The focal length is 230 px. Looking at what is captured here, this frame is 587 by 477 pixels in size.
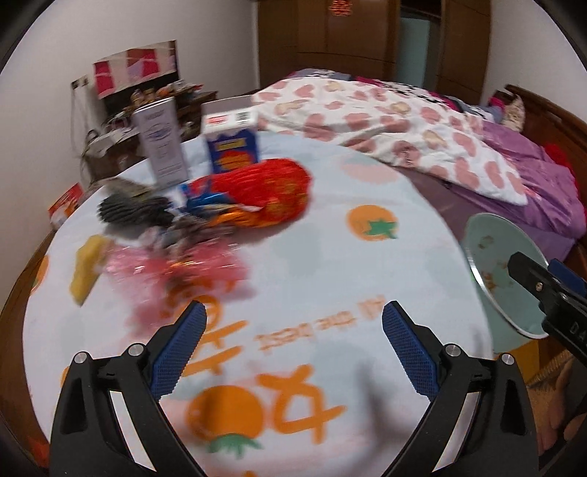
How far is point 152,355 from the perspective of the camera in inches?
2.50

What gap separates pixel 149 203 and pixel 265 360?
0.188 metres

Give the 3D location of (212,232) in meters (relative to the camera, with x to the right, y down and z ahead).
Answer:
(-0.079, -0.006, 0.212)

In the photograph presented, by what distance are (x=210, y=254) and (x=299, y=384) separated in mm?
118

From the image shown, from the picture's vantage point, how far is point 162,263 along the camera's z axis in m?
0.142

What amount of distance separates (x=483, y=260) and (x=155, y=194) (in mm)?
572

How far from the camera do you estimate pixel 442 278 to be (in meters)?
0.177

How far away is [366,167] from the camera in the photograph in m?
0.300

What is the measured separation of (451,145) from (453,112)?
0.496m

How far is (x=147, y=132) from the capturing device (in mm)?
234

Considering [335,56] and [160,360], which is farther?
[335,56]

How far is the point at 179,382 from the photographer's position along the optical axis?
0.127 metres

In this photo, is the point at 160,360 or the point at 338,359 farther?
the point at 338,359

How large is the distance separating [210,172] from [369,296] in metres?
0.282

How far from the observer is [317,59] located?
243.7 centimetres

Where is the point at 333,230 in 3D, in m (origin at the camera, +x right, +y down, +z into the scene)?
(0.040, -0.008, 0.229)

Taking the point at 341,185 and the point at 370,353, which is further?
the point at 341,185

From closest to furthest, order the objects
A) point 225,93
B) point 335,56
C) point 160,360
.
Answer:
point 160,360 → point 335,56 → point 225,93

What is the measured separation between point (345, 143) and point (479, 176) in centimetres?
50.3

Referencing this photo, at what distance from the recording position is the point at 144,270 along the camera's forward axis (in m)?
0.141

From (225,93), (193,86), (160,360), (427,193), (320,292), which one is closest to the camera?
(160,360)

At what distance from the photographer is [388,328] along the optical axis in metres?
0.100

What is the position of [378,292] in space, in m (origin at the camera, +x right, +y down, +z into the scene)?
(0.071, 0.045, 0.176)
